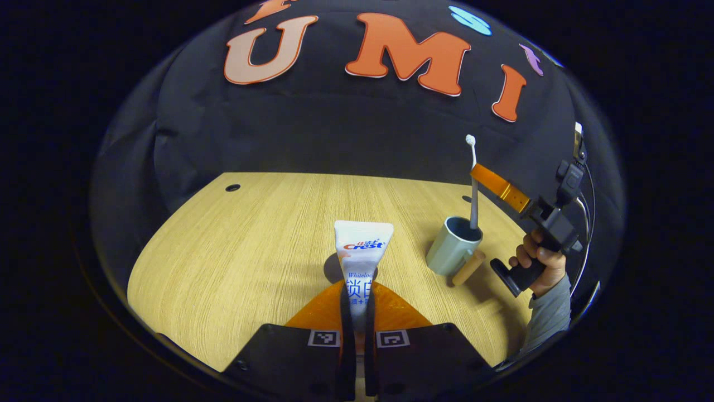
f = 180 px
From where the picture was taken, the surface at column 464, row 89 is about 17.9 inches away.
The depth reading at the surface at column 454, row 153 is 26.9 inches.
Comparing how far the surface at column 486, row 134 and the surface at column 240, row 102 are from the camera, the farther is the surface at column 486, row 134.
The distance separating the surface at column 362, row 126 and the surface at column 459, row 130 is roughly 16.3 inches.
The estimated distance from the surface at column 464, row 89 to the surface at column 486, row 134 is 10.8 inches.
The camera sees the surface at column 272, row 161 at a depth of 25.3 inches.
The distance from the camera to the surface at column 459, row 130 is 23.6 inches.
